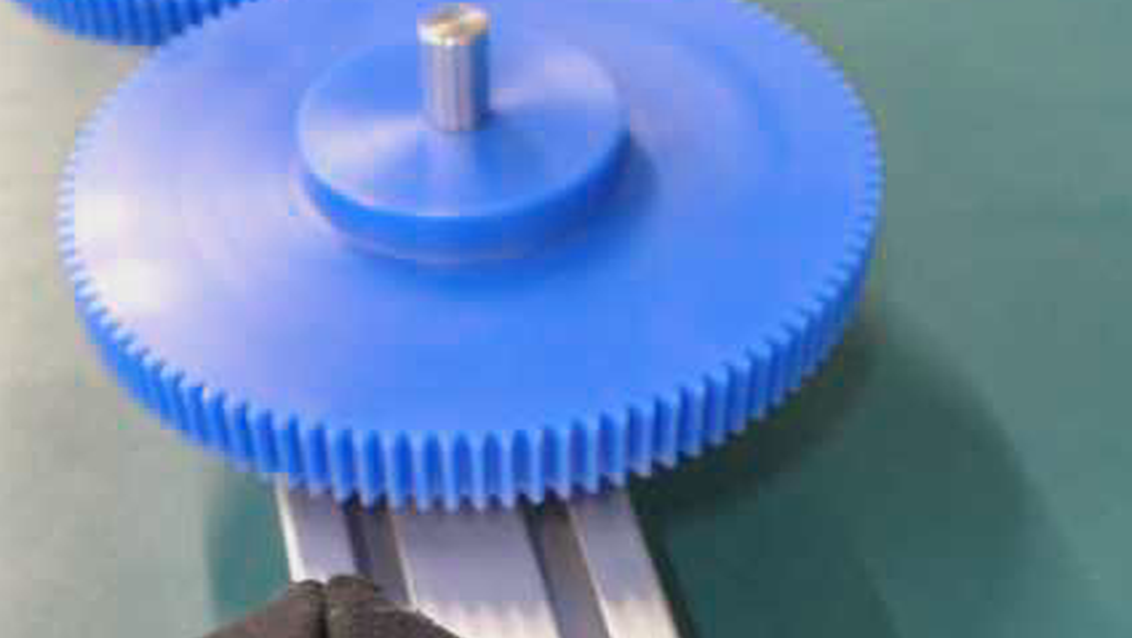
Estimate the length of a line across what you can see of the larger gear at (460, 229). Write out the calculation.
Real span ≈ 14.5 cm
Edges: (62, 229), (874, 229)
Span in the image = 874 − 62 = 812 px
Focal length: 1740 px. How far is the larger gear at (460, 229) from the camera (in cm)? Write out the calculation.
Depth = focal length × real span / span in the image = 1740 × 14.5 / 812 = 31.1 cm
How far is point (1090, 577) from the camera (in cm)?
31.1
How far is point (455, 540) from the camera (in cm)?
30.6
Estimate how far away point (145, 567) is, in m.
0.335
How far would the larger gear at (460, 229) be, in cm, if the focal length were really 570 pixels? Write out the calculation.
Depth = focal length × real span / span in the image = 570 × 14.5 / 812 = 10.2 cm
